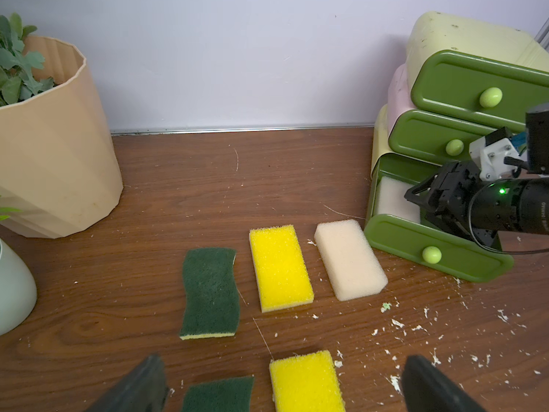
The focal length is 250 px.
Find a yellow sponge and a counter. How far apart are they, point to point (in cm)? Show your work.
Yellow sponge: at (307, 388), depth ≈ 26.0 cm
Counter: at (311, 169), depth ≈ 51.1 cm
Difference in the image plane ≈ 26.0 cm
Depth difference = 51.1 − 26.0 = 25.1 cm
Straight-line distance = √(difference in the image plane² + depth difference²) = √(26.0² + 25.1²) = 36.1 cm
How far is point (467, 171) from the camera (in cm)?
31.0
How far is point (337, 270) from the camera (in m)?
0.35
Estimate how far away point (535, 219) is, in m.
0.24
